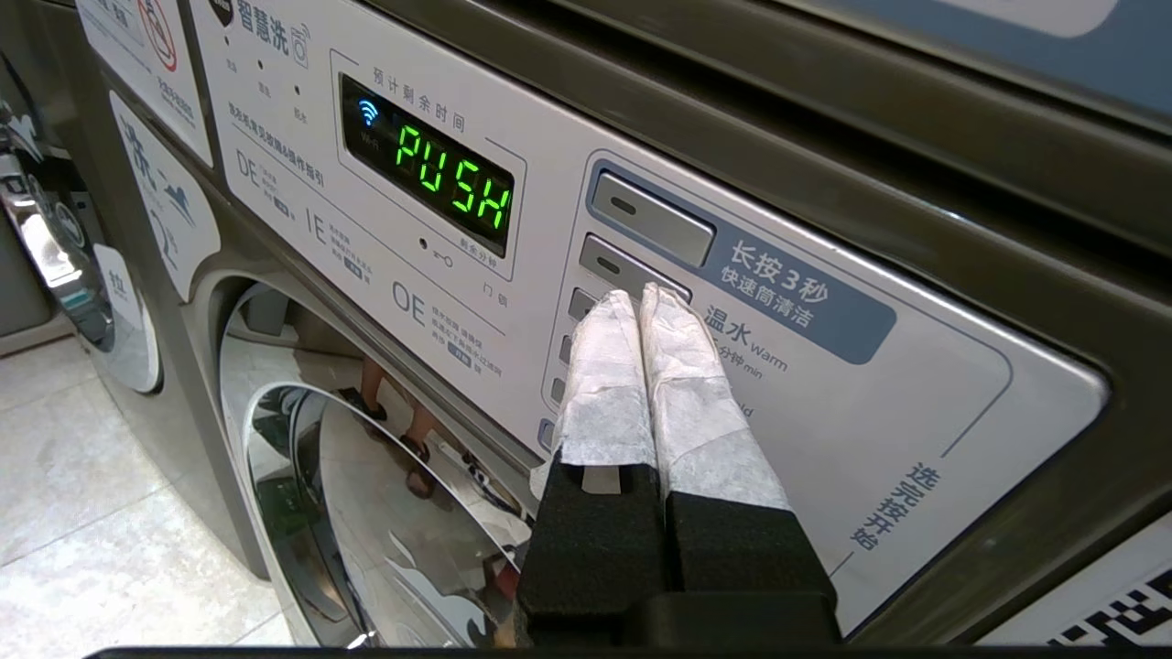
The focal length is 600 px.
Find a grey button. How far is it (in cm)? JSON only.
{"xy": [624, 202], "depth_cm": 13.4}
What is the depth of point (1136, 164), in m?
0.079
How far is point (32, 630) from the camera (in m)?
0.994
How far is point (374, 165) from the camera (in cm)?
17.8
